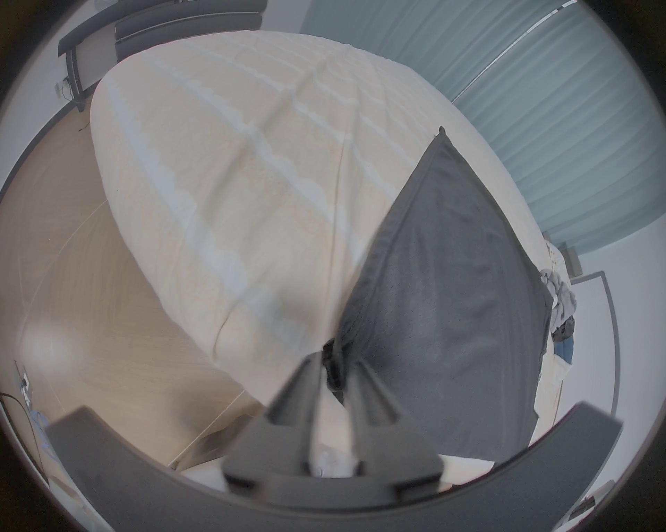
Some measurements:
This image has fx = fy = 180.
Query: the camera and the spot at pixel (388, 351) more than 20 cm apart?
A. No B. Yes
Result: A.
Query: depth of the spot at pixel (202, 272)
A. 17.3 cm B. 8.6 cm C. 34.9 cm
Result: B.
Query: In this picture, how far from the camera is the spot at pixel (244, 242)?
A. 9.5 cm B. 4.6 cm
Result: A.
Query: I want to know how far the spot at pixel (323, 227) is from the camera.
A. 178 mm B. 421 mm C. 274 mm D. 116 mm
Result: D.
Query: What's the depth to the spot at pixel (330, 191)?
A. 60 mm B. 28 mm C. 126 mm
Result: C.
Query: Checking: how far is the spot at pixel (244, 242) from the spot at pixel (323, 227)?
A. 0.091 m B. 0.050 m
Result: B.
